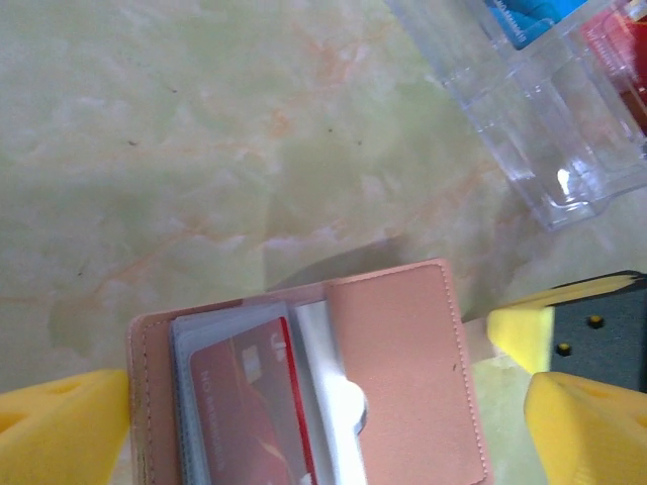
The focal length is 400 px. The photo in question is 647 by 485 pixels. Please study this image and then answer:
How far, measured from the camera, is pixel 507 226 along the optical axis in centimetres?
24.2

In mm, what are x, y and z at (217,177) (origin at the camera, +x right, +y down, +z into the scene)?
(-45, -28, 169)

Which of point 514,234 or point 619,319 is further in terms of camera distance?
point 514,234

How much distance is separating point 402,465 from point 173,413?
0.098 meters

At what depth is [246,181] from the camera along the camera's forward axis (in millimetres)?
174

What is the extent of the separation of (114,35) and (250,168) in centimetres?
7.6

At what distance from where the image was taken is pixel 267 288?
0.169 metres

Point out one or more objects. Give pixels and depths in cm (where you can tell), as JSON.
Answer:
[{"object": "small tan card holder", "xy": [399, 374], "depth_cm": 15.8}, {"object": "clear plastic tray", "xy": [546, 141]}]

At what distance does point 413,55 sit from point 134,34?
0.153m

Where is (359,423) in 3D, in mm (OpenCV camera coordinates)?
(13, 68, 147)

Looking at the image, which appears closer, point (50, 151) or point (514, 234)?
point (50, 151)

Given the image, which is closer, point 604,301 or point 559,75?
point 604,301

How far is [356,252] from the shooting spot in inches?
7.55

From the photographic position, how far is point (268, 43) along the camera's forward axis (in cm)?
19.3

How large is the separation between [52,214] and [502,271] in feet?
0.734

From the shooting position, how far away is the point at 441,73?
242 millimetres

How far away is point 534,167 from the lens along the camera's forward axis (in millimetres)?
258

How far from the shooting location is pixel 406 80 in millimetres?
229
